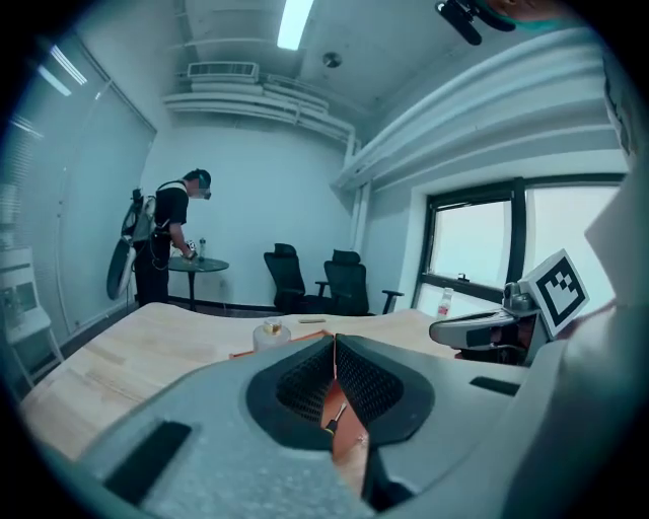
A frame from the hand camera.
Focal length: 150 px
(1) Give the depth of the spot at pixel (427, 340) relative to the camera. Use meters. Tell me briefly.
Solution: Depth: 0.52 m.
(2) What's the depth of the spot at pixel (304, 164) in this frame? Use meters. Tell me briefly.
Solution: Around 2.01 m.
(3) What's the depth to the spot at pixel (251, 167)? Use meters. Tell me briefly.
Solution: Somewhere near 1.76 m.
(4) Can you tell how far the spot at pixel (319, 244) is from the camera? Use meters. Tell me briefly.
Solution: Approximately 2.21 m.
(5) Along the viewing direction, how far away is the spot at pixel (296, 135)? Use meters. Tell me briefly.
Solution: It's about 1.91 m away.
